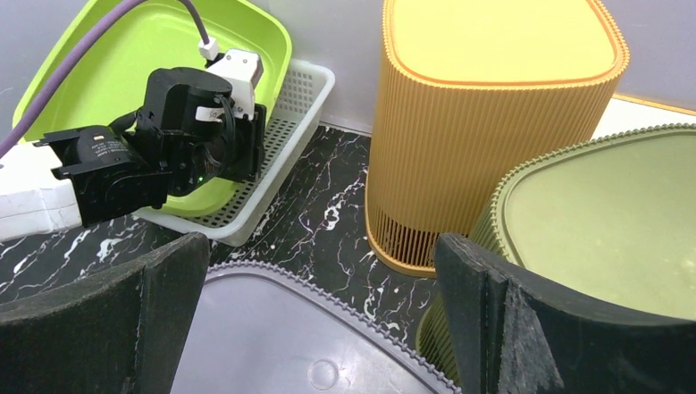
Question: Check which of the spot at (477, 35) and the spot at (324, 160) is farther from the camera.
Answer: the spot at (324, 160)

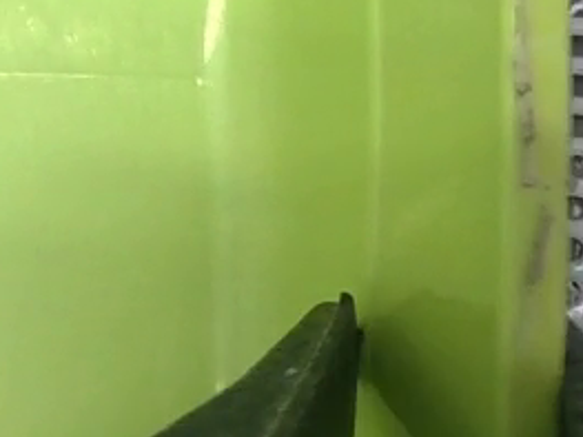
Question: Check which of the spot at (253, 43) and the spot at (459, 353) is farther from the camera.
Answer: the spot at (253, 43)

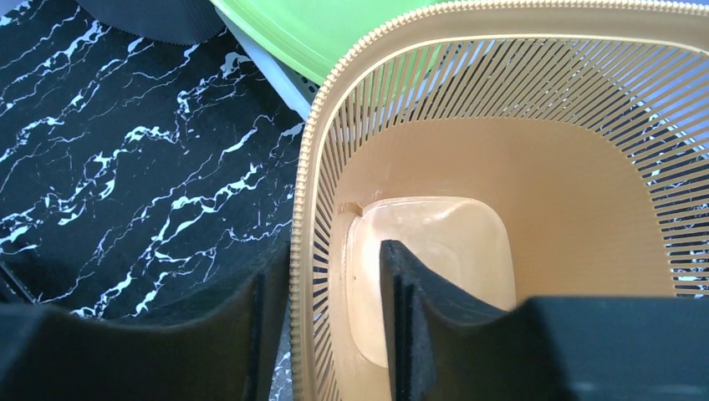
Question: Check which of the spot at (440, 322) and the spot at (680, 197) is farther from the camera.
Answer: the spot at (680, 197)

